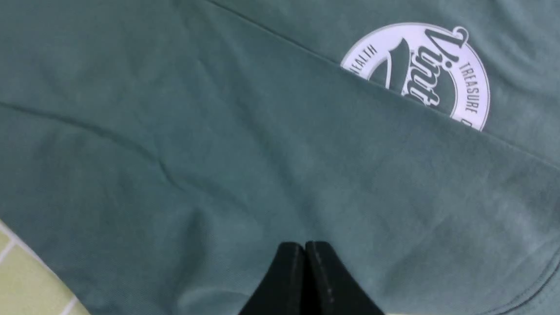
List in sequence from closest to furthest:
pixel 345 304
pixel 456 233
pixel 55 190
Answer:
pixel 345 304 < pixel 456 233 < pixel 55 190

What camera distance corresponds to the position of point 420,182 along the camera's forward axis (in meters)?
0.231

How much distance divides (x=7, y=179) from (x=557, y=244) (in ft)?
0.965

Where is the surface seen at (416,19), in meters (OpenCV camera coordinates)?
(0.078, -0.079, 0.252)

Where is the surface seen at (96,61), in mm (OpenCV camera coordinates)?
(-108, -57, 266)

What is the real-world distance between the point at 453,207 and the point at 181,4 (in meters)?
0.195

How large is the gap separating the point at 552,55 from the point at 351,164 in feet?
0.415

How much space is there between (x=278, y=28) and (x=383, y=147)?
93mm

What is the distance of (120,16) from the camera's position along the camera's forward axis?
0.894 ft

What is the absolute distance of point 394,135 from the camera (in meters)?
0.238

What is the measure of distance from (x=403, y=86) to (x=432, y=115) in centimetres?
2.3

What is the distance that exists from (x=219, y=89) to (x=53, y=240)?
121mm

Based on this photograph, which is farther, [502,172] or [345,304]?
[502,172]

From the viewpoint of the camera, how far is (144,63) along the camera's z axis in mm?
259

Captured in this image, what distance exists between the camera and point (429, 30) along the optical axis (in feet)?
0.820

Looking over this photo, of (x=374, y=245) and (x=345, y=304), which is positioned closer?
(x=345, y=304)

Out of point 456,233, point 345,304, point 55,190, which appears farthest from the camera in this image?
point 55,190

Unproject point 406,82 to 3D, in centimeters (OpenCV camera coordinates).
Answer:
(7.0, -4.1, 24.4)

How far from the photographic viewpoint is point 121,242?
23.7cm

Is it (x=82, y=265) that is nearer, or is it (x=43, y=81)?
(x=82, y=265)

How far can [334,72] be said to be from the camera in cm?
24.9

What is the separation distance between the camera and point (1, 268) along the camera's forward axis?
24.0 cm

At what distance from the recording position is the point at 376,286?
0.221 m
